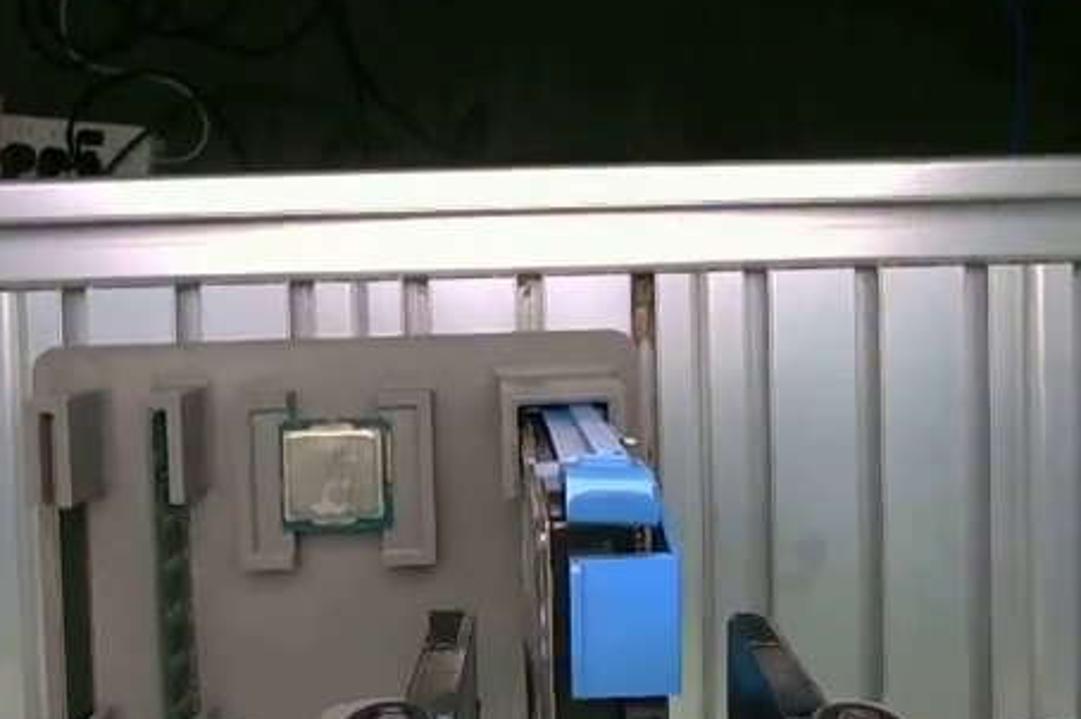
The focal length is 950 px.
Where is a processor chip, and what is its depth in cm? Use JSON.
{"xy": [336, 474], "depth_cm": 30.8}
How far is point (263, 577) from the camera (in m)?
0.32
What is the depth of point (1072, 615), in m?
0.34
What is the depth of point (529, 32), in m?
1.16
